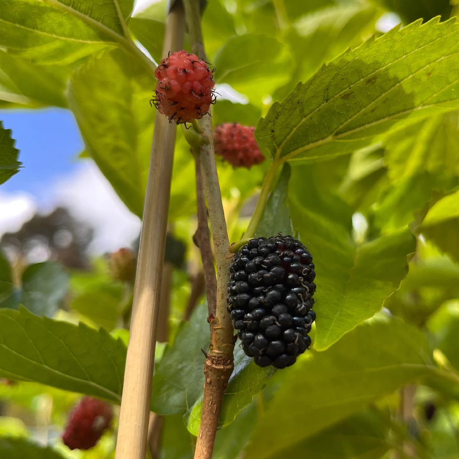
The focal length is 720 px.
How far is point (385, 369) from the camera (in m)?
0.212
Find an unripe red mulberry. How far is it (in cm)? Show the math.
Position in the image: (184, 87)
Edges: (182, 50), (184, 122)
Apparent size = √((184 − 182)² + (122 − 50)²) = 72 px
Actual size ≈ 1.5 cm
Depth = focal length × actual size / apparent size = 720 × 1.5 / 72 = 15.0 cm
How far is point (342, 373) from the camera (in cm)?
20.7
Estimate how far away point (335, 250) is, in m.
0.177
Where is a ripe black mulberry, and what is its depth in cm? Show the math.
Position in the image: (272, 299)
Edges: (270, 236), (275, 367)
Apparent size = √((275 − 270)² + (367 − 236)²) = 131 px
Actual size ≈ 2.4 cm
Depth = focal length × actual size / apparent size = 720 × 2.4 / 131 = 13.2 cm
